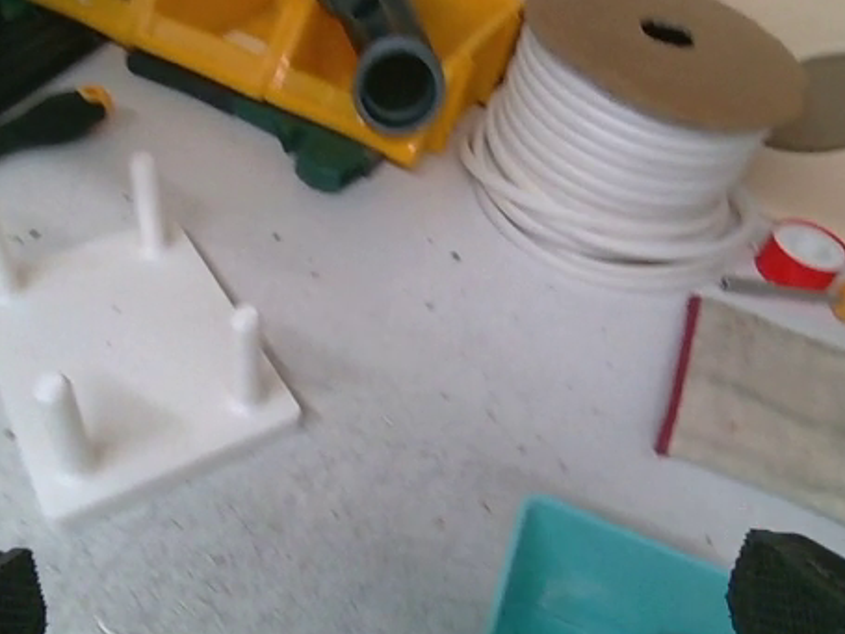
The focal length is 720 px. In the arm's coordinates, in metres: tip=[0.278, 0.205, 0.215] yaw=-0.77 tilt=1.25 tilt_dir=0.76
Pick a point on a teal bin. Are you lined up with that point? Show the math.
Teal bin: at (591, 592)
Going straight down, the gripper lands: below the picture
Offset right in the picture ≈ 0.109 m
Offset up in the picture ≈ 0.082 m
Picture right, in the arm's axes = (cos(yaw), sin(yaw)) = (cos(-0.77), sin(-0.77)) = (0.718, -0.696)
Picture up, in the arm's axes = (-sin(yaw), cos(yaw)) = (0.696, 0.718)
Move = offset right × picture right + offset up × picture up = 0.109 × (0.718, -0.696) + 0.082 × (0.696, 0.718) = (0.135, -0.017) m
Target = tip + move = (0.278, 0.205) + (0.135, -0.017) = (0.413, 0.188) m
Length of the move = √(0.135² + (-0.017)²) = 0.136 m
Lined up (within 0.02 m)? 0.136 ≥ 0.02, so no
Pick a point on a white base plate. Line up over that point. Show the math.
White base plate: at (134, 326)
Going straight down, the gripper lands: below the picture
Offset right in the picture ≈ -0.101 m
Offset up in the picture ≈ 0.213 m
Picture right, in the arm's axes = (cos(yaw), sin(yaw)) = (cos(-0.77), sin(-0.77)) = (0.718, -0.696)
Picture up, in the arm's axes = (-sin(yaw), cos(yaw)) = (0.696, 0.718)
Move = offset right × picture right + offset up × picture up = -0.101 × (0.718, -0.696) + 0.213 × (0.696, 0.718) = (0.076, 0.223) m
Target = tip + move = (0.278, 0.205) + (0.076, 0.223) = (0.354, 0.428) m
Length of the move = √(0.076² + 0.223²) = 0.236 m
Lined up before moving (within 0.02 m)? 0.236 ≥ 0.02, so no
